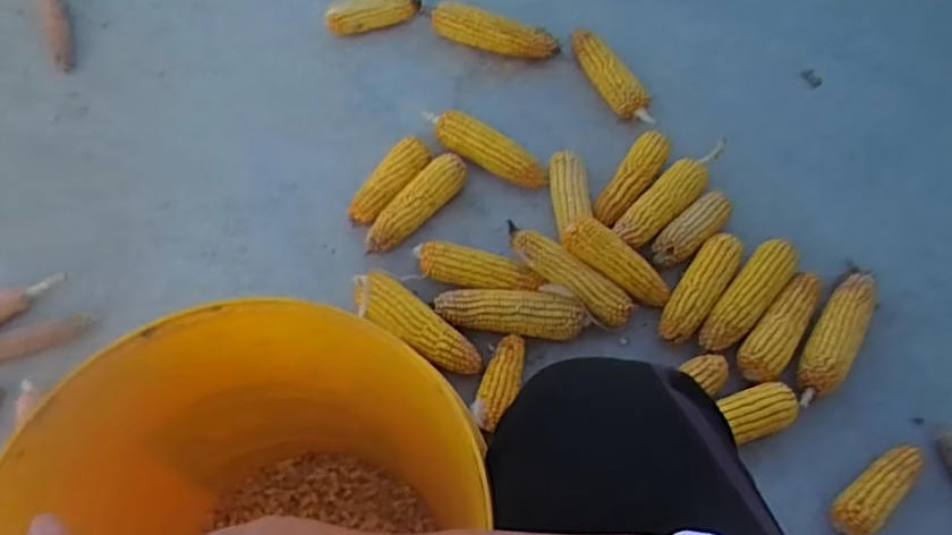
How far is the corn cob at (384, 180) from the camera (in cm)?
92.8
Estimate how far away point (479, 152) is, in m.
0.94
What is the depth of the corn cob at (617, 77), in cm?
104.9
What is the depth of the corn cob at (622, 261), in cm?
84.3
